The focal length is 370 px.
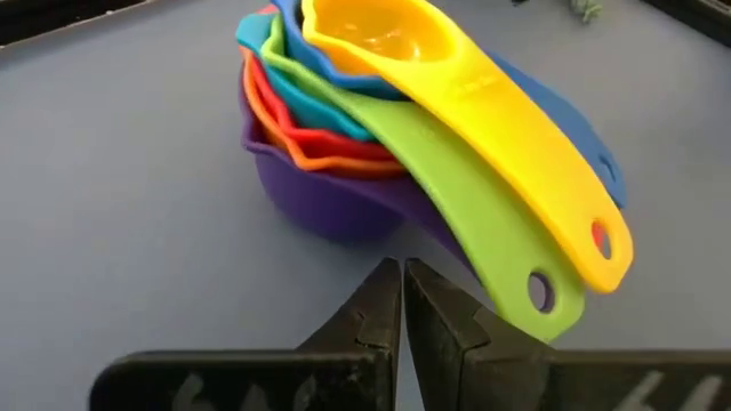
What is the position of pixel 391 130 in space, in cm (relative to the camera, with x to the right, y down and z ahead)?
(0.6, -2.0, 9.5)

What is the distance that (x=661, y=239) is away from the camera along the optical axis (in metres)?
0.189

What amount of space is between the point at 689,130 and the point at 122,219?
32.6cm

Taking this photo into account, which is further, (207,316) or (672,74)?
(672,74)

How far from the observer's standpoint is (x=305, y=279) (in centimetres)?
14.6

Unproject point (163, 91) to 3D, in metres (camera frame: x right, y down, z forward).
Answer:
(-0.101, -0.058, 0.182)

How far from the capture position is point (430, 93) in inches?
3.78

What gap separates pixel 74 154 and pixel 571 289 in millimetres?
193

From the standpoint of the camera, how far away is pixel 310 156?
108mm

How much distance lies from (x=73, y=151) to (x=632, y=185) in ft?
0.913

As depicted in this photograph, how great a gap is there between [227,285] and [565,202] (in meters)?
0.117

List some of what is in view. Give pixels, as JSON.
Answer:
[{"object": "purple bowl", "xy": [326, 195]}]

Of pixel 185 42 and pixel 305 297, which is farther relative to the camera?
pixel 185 42

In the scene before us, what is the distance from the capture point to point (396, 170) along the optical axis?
0.344 ft

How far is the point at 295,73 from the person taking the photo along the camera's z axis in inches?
4.19

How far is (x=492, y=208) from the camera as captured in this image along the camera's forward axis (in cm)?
9.4

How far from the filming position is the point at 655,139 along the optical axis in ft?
0.752

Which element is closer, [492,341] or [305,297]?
[492,341]
